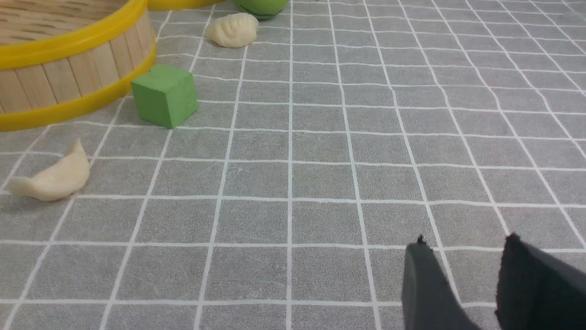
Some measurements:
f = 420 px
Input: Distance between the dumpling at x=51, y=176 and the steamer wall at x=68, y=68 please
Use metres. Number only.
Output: 0.103
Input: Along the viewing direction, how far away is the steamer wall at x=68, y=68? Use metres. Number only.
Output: 0.330
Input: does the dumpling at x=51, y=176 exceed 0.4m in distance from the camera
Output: no
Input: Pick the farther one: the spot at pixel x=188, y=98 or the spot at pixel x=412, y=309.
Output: spot at pixel x=188, y=98
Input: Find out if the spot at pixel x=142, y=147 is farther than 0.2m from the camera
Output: yes
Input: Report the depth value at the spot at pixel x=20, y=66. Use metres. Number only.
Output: 0.309
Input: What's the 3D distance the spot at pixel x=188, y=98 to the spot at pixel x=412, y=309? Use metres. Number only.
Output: 0.296
